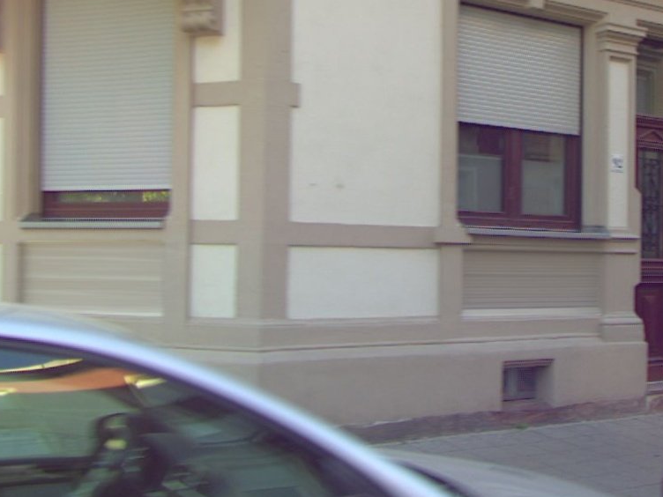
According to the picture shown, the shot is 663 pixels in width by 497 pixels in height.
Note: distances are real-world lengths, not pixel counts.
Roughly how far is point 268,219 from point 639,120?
404 centimetres

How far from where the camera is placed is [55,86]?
22.9 feet

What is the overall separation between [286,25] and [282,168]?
98 centimetres

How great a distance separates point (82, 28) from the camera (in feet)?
22.6

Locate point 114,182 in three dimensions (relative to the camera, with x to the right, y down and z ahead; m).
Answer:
(-1.70, -0.50, 6.92)

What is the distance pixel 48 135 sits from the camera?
23.0 ft

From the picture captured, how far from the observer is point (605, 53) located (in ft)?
24.9

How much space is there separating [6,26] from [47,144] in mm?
898

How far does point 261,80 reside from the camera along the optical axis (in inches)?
242

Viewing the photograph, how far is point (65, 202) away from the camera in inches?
274

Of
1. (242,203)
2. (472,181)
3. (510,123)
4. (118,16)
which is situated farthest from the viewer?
(472,181)

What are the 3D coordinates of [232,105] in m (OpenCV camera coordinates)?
(-0.70, -0.97, 6.19)

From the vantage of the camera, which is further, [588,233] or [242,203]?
[588,233]

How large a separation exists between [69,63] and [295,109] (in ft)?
6.44

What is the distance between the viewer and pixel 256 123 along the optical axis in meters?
6.10

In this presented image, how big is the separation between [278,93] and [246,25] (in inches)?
20.0

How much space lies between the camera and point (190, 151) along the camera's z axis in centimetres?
631

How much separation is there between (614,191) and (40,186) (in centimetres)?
491

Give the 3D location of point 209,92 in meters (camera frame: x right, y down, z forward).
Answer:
(-0.86, -1.07, 6.24)

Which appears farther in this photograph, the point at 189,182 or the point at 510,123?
the point at 510,123

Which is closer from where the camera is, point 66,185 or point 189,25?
point 189,25

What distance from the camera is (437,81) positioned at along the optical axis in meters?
6.80

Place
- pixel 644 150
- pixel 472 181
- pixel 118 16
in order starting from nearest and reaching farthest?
pixel 118 16 → pixel 644 150 → pixel 472 181
